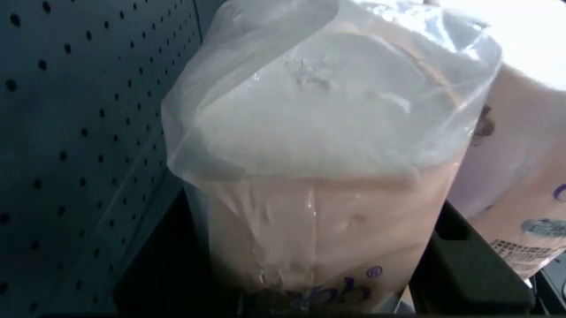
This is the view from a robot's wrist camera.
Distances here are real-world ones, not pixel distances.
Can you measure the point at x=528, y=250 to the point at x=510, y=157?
0.055 m
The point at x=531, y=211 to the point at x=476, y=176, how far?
0.025 m
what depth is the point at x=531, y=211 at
0.123 m
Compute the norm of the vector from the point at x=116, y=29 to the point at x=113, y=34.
0.007 m
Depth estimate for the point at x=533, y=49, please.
0.117 m
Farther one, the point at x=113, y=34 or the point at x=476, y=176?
the point at x=113, y=34
